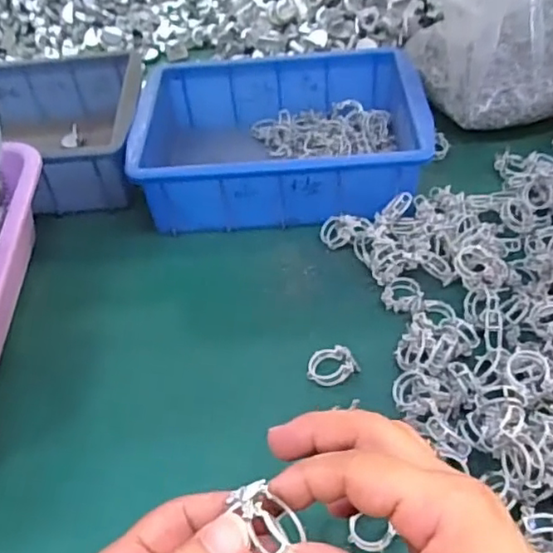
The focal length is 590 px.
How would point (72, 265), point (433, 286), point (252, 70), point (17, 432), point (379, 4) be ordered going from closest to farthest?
point (17, 432), point (433, 286), point (72, 265), point (252, 70), point (379, 4)

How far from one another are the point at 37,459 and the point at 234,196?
0.780ft

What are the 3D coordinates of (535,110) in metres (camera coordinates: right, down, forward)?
(0.232, -0.149, 0.529)

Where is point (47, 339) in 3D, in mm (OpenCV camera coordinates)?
(-171, 47, 441)

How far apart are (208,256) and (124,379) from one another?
13.3cm

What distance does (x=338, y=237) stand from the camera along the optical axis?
1.560 feet

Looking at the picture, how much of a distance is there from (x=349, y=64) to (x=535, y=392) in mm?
358

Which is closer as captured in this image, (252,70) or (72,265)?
(72,265)

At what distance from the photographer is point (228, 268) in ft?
1.60

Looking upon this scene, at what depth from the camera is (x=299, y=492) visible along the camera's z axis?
221 mm

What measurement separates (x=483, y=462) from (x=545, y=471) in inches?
1.40

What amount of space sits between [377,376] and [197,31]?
0.53 m

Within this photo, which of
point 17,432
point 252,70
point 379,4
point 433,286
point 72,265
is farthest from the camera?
point 379,4

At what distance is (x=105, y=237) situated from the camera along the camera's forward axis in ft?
1.71

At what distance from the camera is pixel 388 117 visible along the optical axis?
0.56 meters

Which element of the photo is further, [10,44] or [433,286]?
[10,44]

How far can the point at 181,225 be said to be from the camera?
19.41 inches

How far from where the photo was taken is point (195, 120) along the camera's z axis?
597 mm

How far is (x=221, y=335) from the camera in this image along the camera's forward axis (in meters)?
0.44

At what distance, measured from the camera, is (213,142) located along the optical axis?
586 millimetres

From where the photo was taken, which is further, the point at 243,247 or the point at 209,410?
the point at 243,247

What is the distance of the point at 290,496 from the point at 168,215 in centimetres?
30.8

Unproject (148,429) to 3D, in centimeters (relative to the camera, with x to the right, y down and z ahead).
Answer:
(-8.5, 10.1, 39.1)
